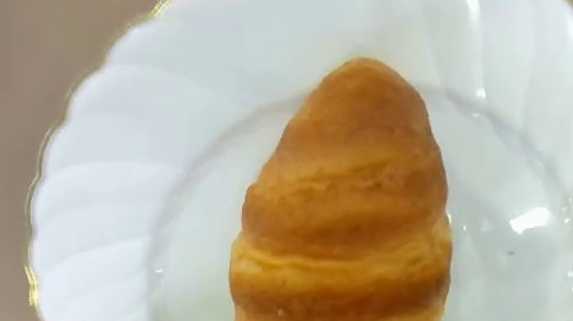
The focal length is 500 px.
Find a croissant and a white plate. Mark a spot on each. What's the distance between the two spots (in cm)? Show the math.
Croissant: pixel (340, 275), depth ≈ 10.9 cm
White plate: pixel (562, 122), depth ≈ 12.7 cm
Gap in the image plane ≈ 7.5 cm
Depth gap = 12.7 − 10.9 = 1.8 cm
Straight-line distance = √(gap in the image plane² + depth gap²) = √(7.5² + 1.8²) = 7.7 cm
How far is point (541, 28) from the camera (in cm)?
11.5
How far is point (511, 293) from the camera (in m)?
0.155
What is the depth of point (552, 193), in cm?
13.8
